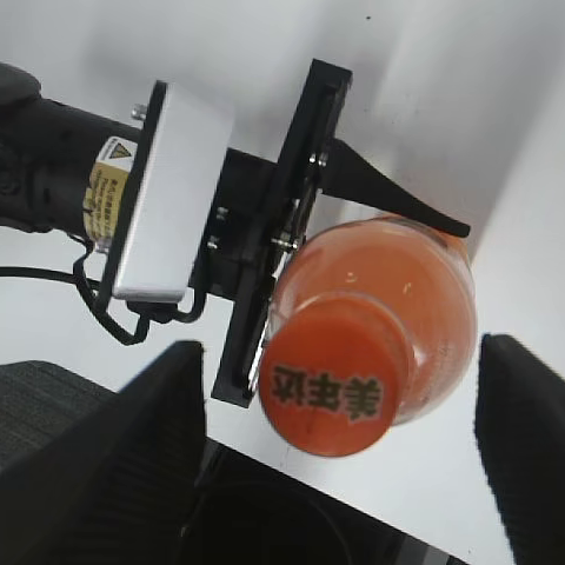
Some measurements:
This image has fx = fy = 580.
> How far is the label seen at (113, 165) from where the fingertips are? Use cm. Leave out the unit.
16.7
> From the tips of the fingers, how far is it to the cap? Use cm. Leave out the unit.
1.4
> To aim at the bottle, where should the TCP go, across and up or down? Use cm. Leave out the unit. Positive means right and up.
(+0.6, +1.6)
